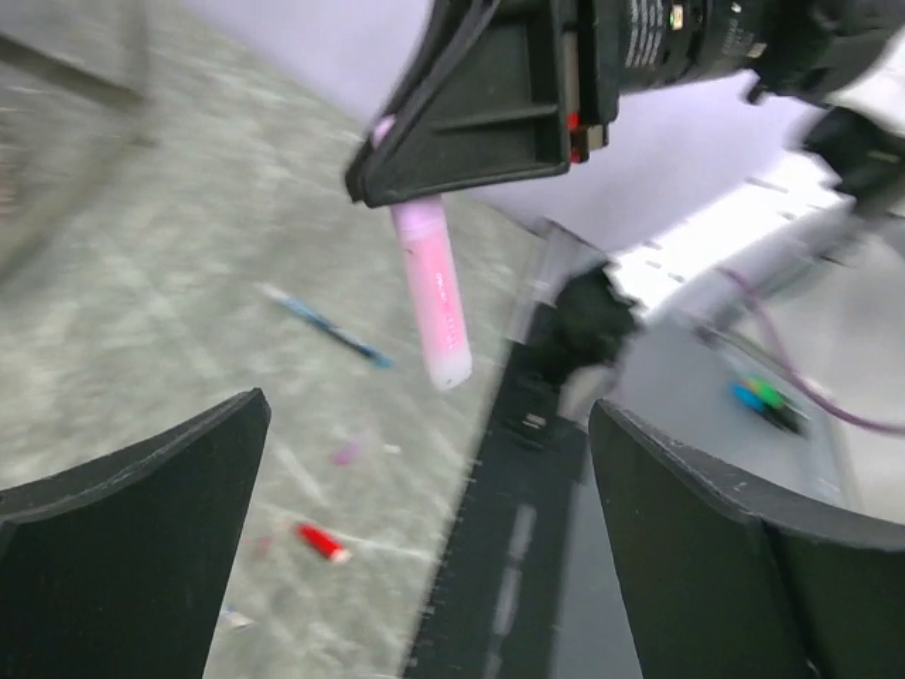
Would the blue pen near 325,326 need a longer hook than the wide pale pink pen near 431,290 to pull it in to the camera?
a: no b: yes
b

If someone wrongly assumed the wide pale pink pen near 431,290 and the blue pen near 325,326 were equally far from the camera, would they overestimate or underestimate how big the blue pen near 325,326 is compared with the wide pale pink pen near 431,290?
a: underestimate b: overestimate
a

